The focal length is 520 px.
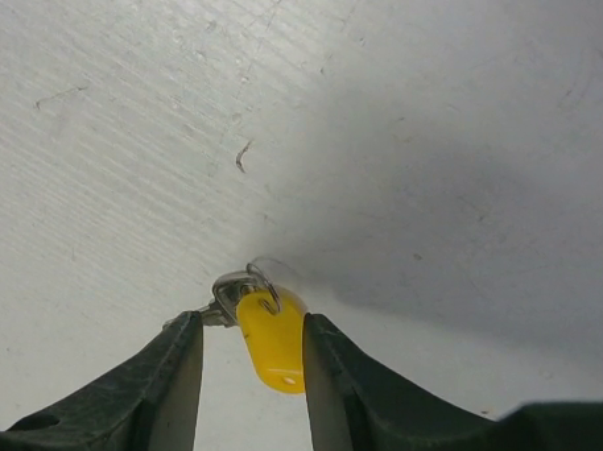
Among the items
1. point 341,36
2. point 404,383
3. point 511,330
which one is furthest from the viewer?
point 511,330

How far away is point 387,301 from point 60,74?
11.3 centimetres

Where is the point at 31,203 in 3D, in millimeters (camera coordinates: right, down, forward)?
(-94, -8, 175)

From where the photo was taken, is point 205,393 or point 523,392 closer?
point 523,392

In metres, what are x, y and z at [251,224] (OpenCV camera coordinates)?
(-0.015, 0.000, 0.153)

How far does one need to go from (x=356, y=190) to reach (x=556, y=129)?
46 millimetres

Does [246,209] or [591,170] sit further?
[246,209]

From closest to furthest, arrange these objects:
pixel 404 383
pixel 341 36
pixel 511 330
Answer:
pixel 404 383 → pixel 341 36 → pixel 511 330

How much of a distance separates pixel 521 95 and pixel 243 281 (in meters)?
0.094

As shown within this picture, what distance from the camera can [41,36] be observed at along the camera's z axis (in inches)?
5.38

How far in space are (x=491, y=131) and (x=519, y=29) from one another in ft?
0.070

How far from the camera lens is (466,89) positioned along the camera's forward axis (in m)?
0.116

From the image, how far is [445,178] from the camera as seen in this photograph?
0.128 meters

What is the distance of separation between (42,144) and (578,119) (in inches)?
5.72

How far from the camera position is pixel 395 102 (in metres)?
0.121

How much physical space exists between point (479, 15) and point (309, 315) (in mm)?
80

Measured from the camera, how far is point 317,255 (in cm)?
15.2

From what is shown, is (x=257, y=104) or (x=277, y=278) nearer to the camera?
(x=257, y=104)

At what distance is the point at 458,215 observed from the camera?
0.133m

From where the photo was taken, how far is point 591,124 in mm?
113

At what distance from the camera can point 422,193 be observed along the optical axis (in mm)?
132

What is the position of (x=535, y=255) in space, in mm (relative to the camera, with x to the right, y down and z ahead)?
(58, 8, 133)

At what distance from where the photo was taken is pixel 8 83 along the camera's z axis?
5.85 inches
